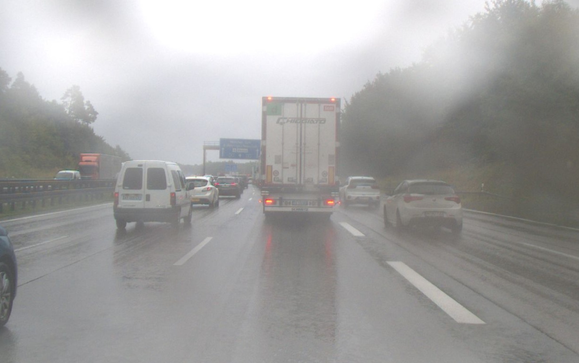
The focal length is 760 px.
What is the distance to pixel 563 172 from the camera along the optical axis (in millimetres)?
56126

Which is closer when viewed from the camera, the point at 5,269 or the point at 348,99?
the point at 5,269

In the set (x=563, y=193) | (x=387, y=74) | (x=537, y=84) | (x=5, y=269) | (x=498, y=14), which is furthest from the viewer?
(x=498, y=14)

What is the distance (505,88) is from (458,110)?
1121 centimetres

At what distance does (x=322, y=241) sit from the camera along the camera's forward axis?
25036 mm

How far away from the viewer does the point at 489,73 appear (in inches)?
2705

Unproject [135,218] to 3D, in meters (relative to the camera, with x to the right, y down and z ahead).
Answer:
(-4.24, 0.97, 21.14)

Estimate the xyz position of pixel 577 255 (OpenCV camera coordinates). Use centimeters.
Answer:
(594, 145, 1556)

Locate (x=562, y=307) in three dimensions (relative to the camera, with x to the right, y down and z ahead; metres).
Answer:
(3.26, 1.44, 9.04)

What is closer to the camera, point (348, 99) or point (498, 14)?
point (348, 99)

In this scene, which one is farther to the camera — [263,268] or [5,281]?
[263,268]

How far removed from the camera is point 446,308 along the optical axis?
8.99 metres

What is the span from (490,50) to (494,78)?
6806 millimetres

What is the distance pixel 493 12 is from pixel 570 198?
30.6m

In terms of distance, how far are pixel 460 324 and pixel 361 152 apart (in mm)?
17033

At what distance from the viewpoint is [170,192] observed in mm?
21236

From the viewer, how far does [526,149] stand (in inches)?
2344

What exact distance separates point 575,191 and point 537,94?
27.7ft

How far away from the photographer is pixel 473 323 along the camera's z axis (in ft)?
26.5

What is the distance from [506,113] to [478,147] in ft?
76.1

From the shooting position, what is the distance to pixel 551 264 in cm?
1385

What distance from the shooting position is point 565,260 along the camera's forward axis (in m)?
14.5

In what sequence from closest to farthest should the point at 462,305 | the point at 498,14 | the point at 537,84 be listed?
the point at 462,305 → the point at 537,84 → the point at 498,14
